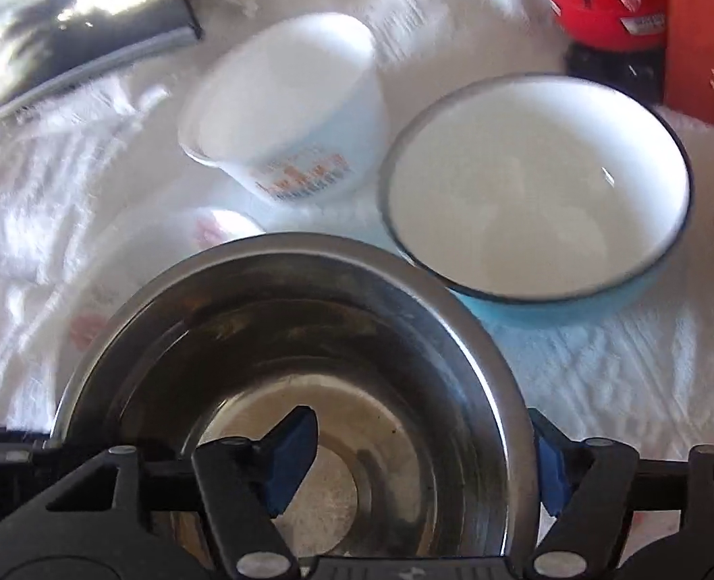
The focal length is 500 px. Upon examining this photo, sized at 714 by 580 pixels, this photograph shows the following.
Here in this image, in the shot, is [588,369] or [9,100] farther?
[9,100]

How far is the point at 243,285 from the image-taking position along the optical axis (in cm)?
15.7

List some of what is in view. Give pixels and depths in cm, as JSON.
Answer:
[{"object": "white cloth", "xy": [36, 222], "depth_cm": 46.3}, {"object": "floral plate", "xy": [96, 309], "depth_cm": 33.1}, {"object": "steel bowl", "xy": [299, 316], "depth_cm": 16.1}, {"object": "blue bowl", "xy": [542, 188], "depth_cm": 24.9}]

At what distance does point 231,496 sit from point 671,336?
0.703 ft

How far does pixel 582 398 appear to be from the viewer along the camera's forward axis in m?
0.21

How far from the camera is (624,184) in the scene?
21.0cm

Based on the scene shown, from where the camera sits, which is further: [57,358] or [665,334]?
[57,358]

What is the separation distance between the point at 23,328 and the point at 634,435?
0.48 meters

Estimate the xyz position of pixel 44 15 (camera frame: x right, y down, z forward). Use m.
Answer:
(-0.378, -0.320, 0.444)

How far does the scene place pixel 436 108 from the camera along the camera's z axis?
246mm

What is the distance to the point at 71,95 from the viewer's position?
519mm

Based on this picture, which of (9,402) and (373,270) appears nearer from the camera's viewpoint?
(373,270)

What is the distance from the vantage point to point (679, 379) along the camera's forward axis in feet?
0.63

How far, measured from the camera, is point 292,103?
0.37 m

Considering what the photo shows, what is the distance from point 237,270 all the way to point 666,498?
131 millimetres

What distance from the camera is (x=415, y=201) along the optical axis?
232 mm

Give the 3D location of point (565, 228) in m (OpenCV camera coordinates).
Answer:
(0.109, -0.033, 0.248)

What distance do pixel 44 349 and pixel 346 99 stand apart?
0.32 metres
